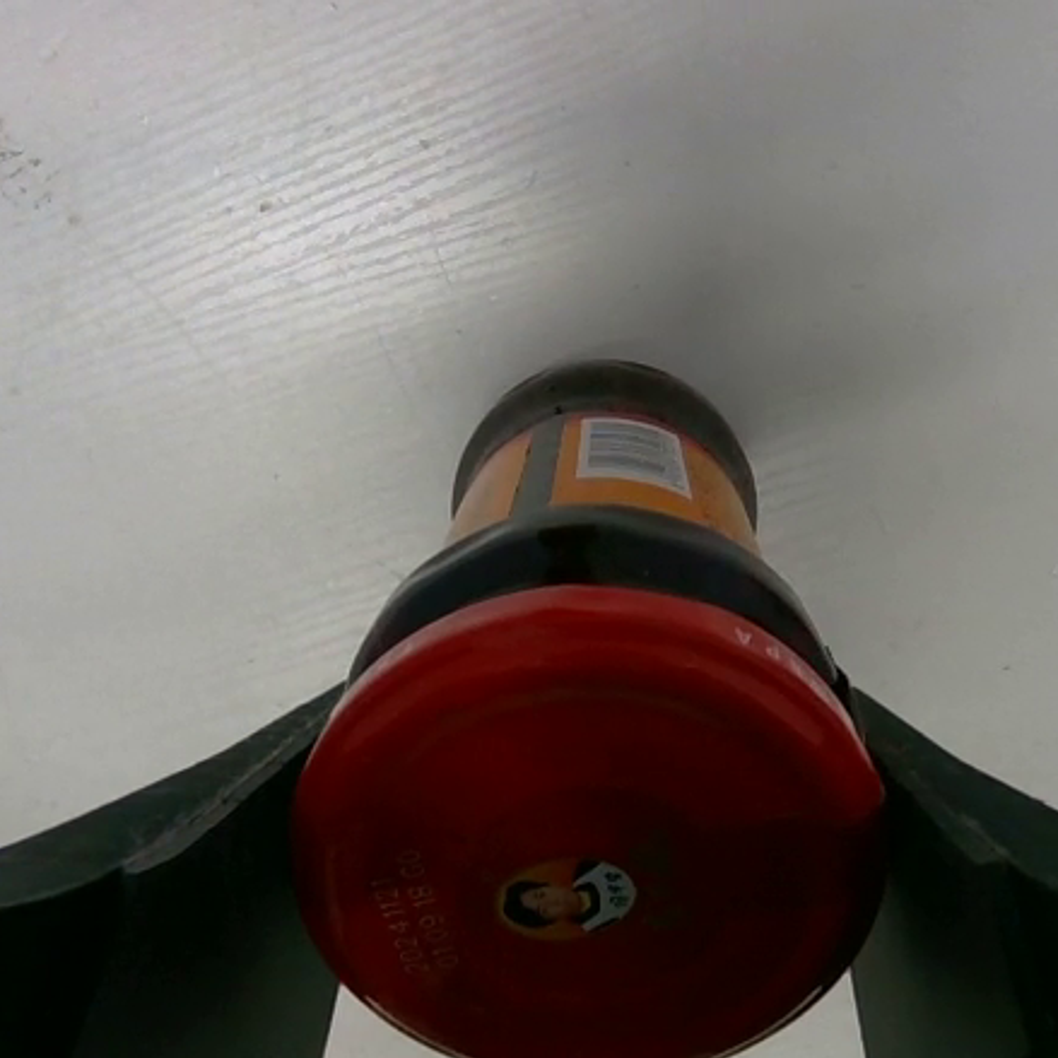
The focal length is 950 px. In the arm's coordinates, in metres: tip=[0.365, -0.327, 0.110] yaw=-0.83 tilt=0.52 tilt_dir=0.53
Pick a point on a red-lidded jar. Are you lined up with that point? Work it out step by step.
Red-lidded jar: at (589, 832)
Spot straight below the gripper: (602, 702)
Offset right in the picture ≈ -0.005 m
Offset up in the picture ≈ 0.011 m (measured parallel to the ground, though from here the point appears below the landing spot)
Picture right, in the arm's axes = (cos(yaw), sin(yaw)) = (cos(-0.83), sin(-0.83)) = (0.675, -0.738)
Picture up, in the arm's axes = (-sin(yaw), cos(yaw)) = (0.738, 0.675)
Move = offset right × picture right + offset up × picture up = -0.005 × (0.675, -0.738) + 0.011 × (0.738, 0.675) = (0.005, 0.011) m
Goal = tip + move = (0.365, -0.327) + (0.005, 0.011) = (0.370, -0.316) m
Length of the move = √(0.005² + 0.011²) = 0.012 m
Lined up (within 0.02 m)? 0.012 < 0.02, so yes
